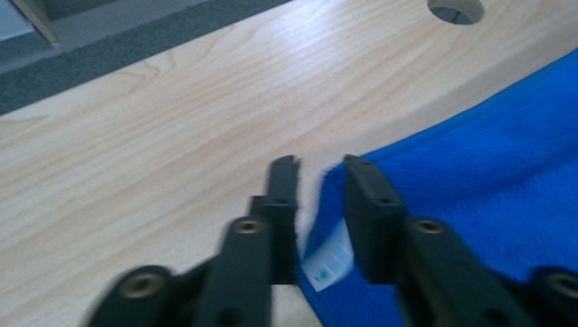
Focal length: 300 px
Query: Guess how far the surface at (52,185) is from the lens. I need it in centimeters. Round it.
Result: 18 cm, roughly.
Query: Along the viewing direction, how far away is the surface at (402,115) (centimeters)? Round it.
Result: Roughly 20 cm.
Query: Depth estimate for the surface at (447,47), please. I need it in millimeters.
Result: That's 237 mm.
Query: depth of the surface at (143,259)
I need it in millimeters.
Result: The camera is 160 mm from the surface at (143,259).
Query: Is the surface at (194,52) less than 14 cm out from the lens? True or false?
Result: false
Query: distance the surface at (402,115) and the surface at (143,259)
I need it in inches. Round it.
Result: Roughly 7 in.
